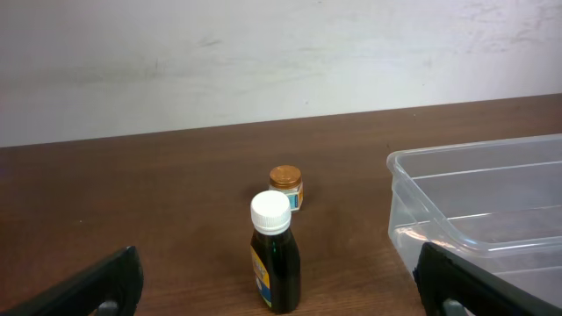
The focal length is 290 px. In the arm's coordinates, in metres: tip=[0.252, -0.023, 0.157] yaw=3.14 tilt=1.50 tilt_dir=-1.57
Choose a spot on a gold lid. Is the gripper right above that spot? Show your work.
Gold lid: pixel (285, 178)
Going straight down, the gripper lands: below the image
Gap right in the image ≈ 0.000 m
Gap up in the image ≈ 0.225 m
Image right, in the arm's axes = (cos(yaw), sin(yaw)) = (cos(3.14), sin(3.14)) = (-1.000, 0.002)
Image up, in the arm's axes = (-sin(yaw), cos(yaw)) = (-0.002, -1.000)
Move = gap right × image right + gap up × image up = 0.000 × (-1.000, 0.002) + 0.225 × (-0.002, -1.000) = (0.000, -0.225) m
Target = tip + move = (0.252, -0.023) + (0.000, -0.225) = (0.252, -0.248) m
Length of the move = √(0.000² + (-0.225)²) = 0.225 m
Lined up (within 0.02 m)? 0.225 ≥ 0.02, so no
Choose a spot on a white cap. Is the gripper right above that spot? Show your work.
White cap: pixel (270, 207)
Going straight down, the gripper lands: below the image
Gap right in the image ≈ -0.011 m
Gap up in the image ≈ 0.100 m
Image right, in the arm's axes = (cos(yaw), sin(yaw)) = (cos(3.14), sin(3.14)) = (-1.000, 0.002)
Image up, in the arm's axes = (-sin(yaw), cos(yaw)) = (-0.002, -1.000)
Move = gap right × image right + gap up × image up = -0.011 × (-1.000, 0.002) + 0.100 × (-0.002, -1.000) = (0.011, -0.100) m
Target = tip + move = (0.252, -0.023) + (0.011, -0.100) = (0.263, -0.123) m
Length of the move = √(0.011² + (-0.100)²) = 0.101 m
Lined up (within 0.02 m)? 0.101 ≥ 0.02, so no
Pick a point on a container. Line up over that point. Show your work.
Container: pixel (477, 191)
Going straight down, the gripper lands: below the image
Gap right in the image ≈ 0.219 m
Gap up in the image ≈ 0.197 m
Image right, in the arm's axes = (cos(yaw), sin(yaw)) = (cos(3.14), sin(3.14)) = (-1.000, 0.002)
Image up, in the arm's axes = (-sin(yaw), cos(yaw)) = (-0.002, -1.000)
Move = gap right × image right + gap up × image up = 0.219 × (-1.000, 0.002) + 0.197 × (-0.002, -1.000) = (-0.219, -0.197) m
Target = tip + move = (0.252, -0.023) + (-0.219, -0.197) = (0.033, -0.220) m
Length of the move = √((-0.219)² + (-0.197)²) = 0.295 m
Lined up before moving (within 0.02 m)? 0.295 ≥ 0.02, so no
